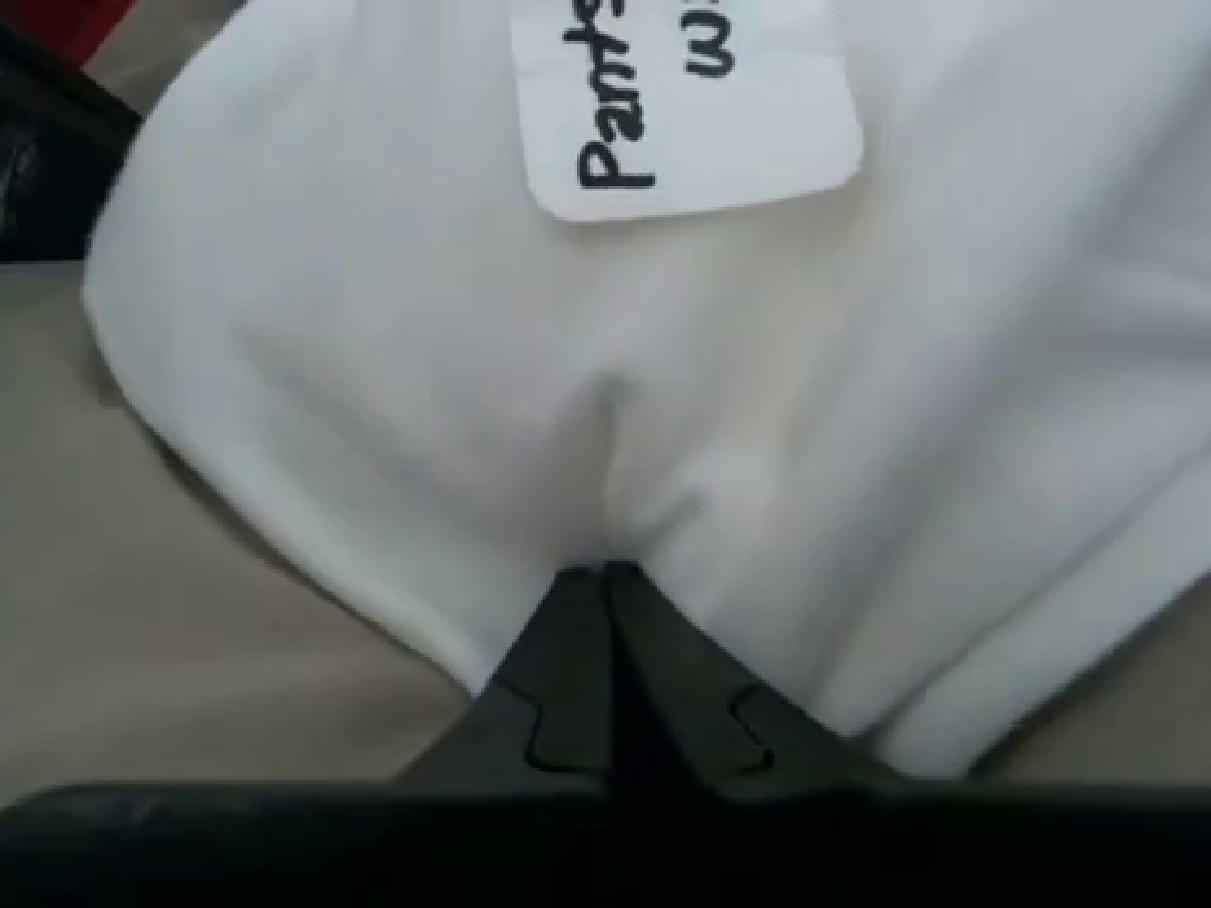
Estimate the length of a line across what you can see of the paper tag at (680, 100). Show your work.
Actual size ≈ 4.4 cm
Edge pixels: (520, 114), (847, 86)
Size in the image = √((847 - 520)² + (114 - 86)²) = 328 px
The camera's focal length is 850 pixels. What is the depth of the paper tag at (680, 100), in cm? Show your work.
Distance = focal length × actual size / size in the image = 850 × 4.4 / 328 = 11.4 cm
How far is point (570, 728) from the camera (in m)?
0.065
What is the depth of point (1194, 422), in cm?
10.8
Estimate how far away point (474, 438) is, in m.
0.120
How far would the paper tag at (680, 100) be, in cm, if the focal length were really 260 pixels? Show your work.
Distance = focal length × actual size / size in the image = 260 × 4.4 / 328 = 3.5 cm
